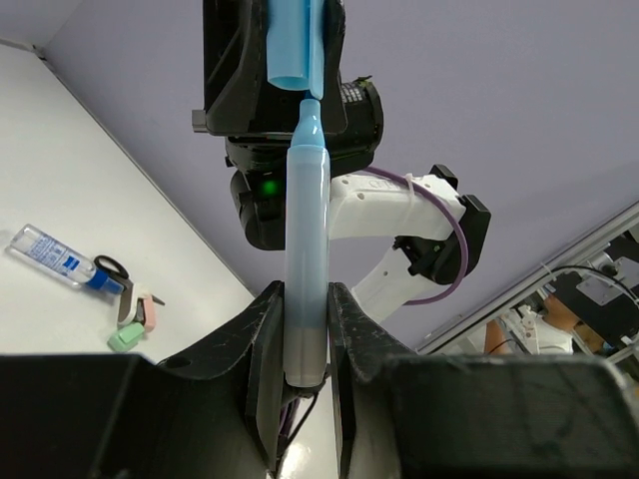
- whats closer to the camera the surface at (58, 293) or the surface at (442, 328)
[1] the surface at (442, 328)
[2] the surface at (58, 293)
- [2] the surface at (58, 293)
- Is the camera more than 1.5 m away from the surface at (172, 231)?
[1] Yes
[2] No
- [2] No
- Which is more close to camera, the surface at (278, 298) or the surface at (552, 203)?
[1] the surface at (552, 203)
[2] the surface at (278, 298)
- [2] the surface at (278, 298)
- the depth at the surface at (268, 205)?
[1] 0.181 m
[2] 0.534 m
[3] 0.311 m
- [3] 0.311 m
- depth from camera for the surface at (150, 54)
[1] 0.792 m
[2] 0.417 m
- [1] 0.792 m
